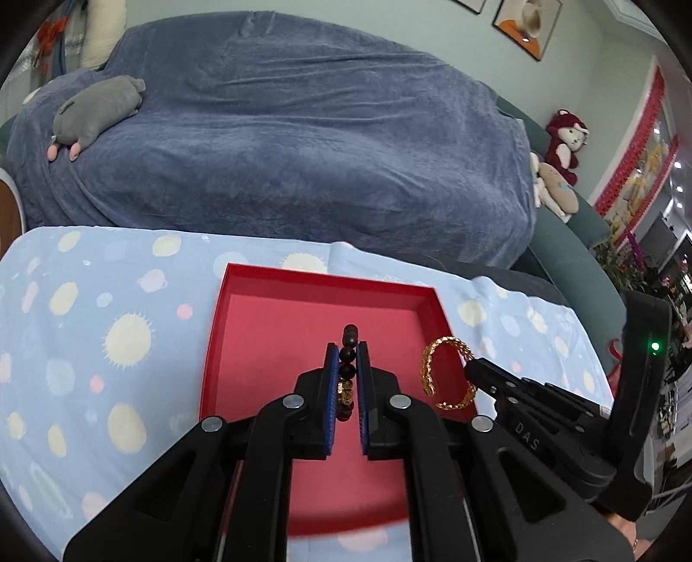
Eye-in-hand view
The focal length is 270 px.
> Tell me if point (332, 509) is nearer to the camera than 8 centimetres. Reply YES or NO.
NO.
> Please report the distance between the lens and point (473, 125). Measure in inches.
41.7 inches.
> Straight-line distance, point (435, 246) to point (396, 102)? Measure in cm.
64.6 centimetres.
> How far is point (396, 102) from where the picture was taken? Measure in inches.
37.1 inches.
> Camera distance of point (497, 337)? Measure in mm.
360 millimetres.
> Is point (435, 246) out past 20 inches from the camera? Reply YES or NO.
YES.
